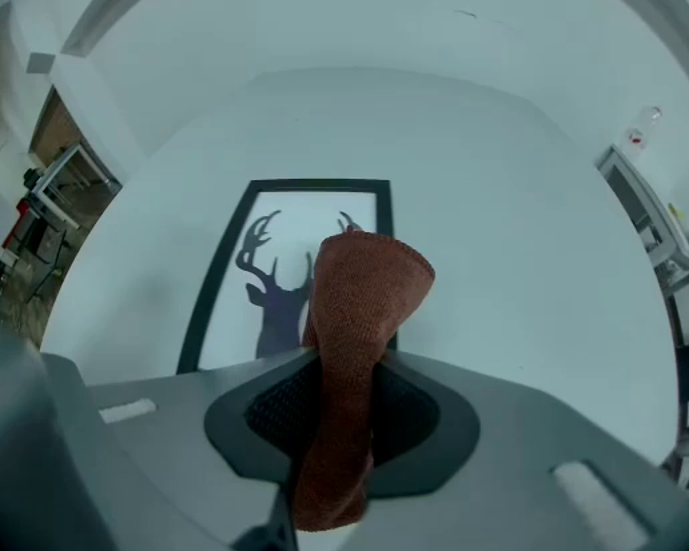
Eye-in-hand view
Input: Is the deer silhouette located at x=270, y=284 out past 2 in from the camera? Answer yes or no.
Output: yes
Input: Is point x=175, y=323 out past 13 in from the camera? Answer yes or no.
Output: no
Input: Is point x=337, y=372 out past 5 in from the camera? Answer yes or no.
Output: no
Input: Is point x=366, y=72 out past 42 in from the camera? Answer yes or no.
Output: no
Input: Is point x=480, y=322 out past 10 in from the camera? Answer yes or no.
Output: no
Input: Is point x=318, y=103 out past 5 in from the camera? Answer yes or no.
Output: yes
